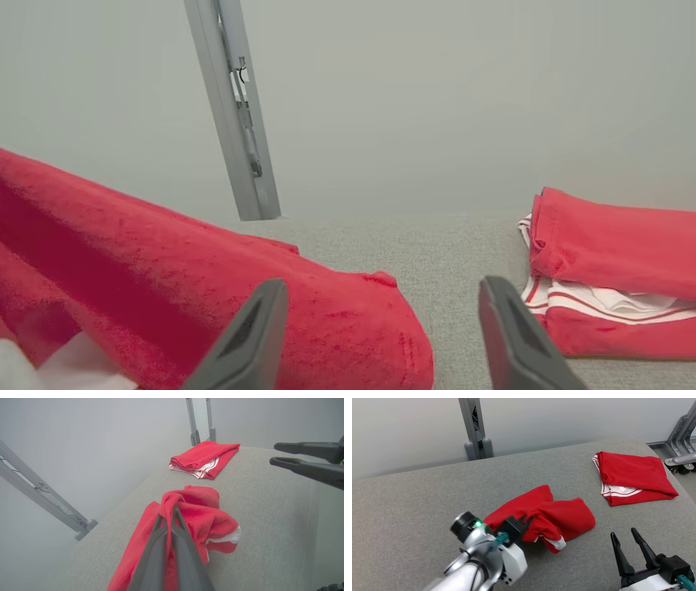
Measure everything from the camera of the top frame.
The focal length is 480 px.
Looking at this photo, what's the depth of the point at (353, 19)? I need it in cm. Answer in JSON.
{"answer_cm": 69.9}

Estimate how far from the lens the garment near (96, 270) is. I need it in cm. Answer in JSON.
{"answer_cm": 17.0}

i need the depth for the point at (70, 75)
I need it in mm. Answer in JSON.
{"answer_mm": 765}

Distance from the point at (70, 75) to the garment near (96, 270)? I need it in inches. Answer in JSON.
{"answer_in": 28.0}

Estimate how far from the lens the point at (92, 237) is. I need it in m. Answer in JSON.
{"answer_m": 0.166}

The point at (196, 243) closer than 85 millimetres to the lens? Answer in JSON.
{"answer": false}

